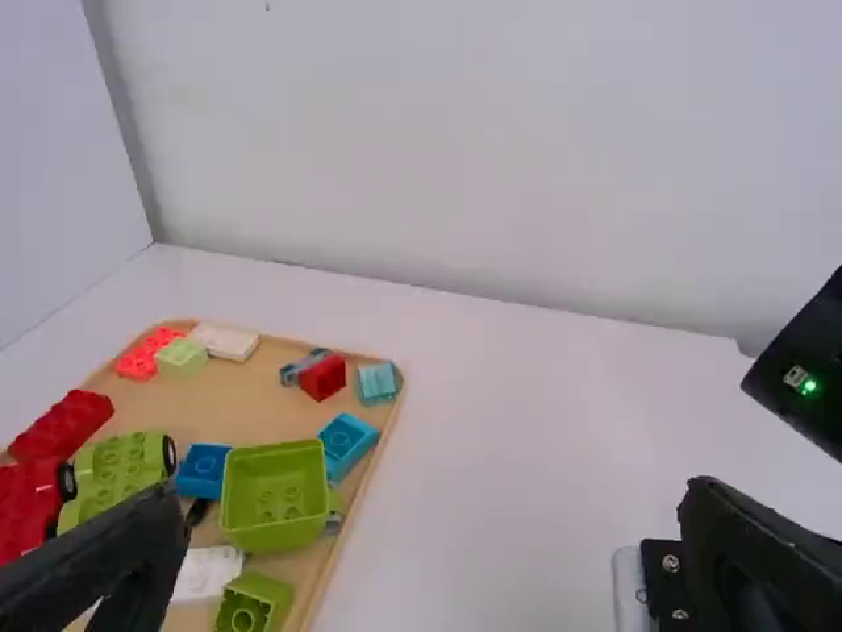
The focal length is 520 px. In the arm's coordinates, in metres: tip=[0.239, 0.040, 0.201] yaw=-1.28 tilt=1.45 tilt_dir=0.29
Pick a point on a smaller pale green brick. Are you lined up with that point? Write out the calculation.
Smaller pale green brick: pixel (182, 356)
Where the gripper would land if lowered vertically: below the picture
Offset right in the picture ~ -0.215 m
Offset up in the picture ~ 0.308 m
Picture right, in the arm's axes = (cos(yaw), sin(yaw)) = (cos(-1.28), sin(-1.28)) = (0.287, -0.958)
Picture up, in the arm's axes = (-sin(yaw), cos(yaw)) = (0.958, 0.287)
Move = offset right * picture right + offset up * picture up = -0.215 * (0.287, -0.958) + 0.308 * (0.958, 0.287) = (0.233, 0.294) m
New position = tip + move = (0.239, 0.040) + (0.233, 0.294) = (0.472, 0.334) m
Distance to move = sqrt(0.233**2 + 0.294**2) = 0.375 m
Lined up (within 0.02 m)? 0.375 >= 0.02, so no
